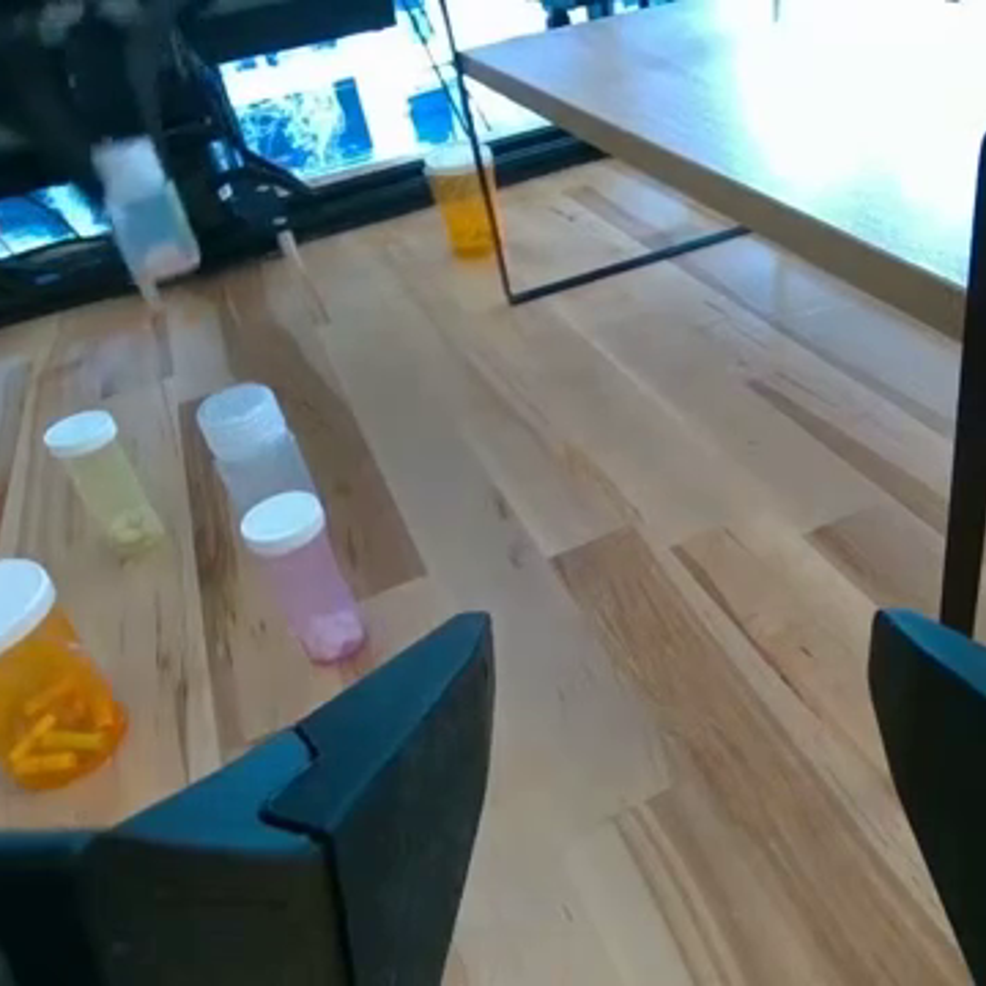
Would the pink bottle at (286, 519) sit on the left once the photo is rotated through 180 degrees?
no
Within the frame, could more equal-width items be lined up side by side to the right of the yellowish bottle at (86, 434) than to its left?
yes
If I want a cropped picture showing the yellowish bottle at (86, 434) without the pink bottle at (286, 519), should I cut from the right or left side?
right
